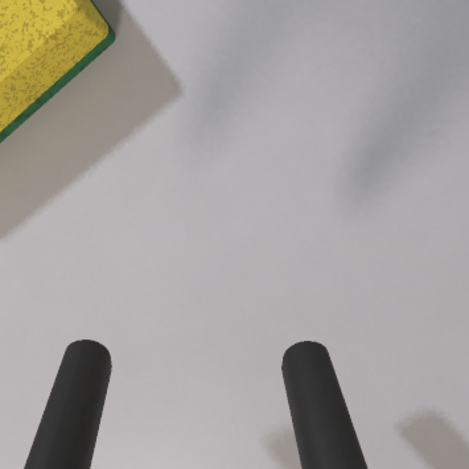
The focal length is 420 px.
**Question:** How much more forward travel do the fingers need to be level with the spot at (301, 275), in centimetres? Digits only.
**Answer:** 4.2

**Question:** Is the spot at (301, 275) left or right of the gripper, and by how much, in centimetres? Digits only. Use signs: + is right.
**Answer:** 4.1

